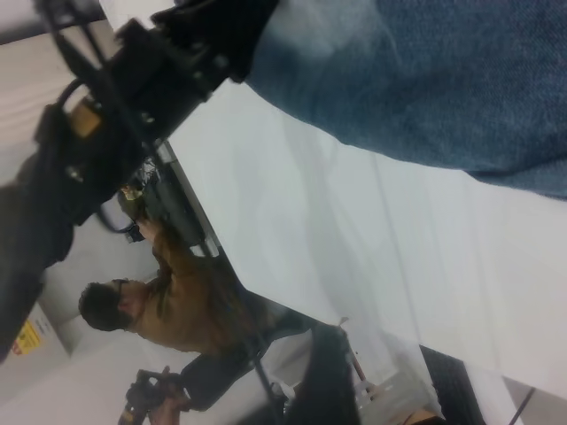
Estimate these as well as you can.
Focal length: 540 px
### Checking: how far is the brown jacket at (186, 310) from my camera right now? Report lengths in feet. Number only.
7.4

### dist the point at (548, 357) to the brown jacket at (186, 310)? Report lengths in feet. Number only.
6.7

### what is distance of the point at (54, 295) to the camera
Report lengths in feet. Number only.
8.7

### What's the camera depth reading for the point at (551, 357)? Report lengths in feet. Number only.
1.0

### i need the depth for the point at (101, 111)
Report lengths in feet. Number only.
1.0

